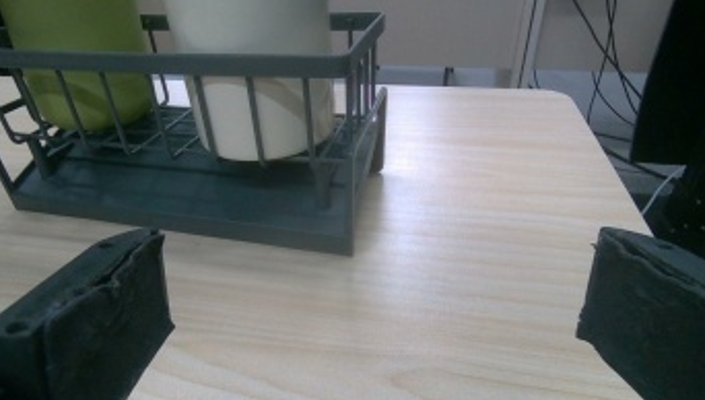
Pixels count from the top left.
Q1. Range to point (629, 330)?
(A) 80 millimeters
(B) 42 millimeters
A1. A

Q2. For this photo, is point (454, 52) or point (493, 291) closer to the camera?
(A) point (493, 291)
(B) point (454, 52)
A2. A

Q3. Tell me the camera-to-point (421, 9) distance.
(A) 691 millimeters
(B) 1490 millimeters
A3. B

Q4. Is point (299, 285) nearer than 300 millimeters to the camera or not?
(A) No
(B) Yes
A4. B

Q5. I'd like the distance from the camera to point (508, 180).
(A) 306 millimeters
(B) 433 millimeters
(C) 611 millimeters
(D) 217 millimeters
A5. A

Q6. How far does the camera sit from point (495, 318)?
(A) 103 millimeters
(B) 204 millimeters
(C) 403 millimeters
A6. B

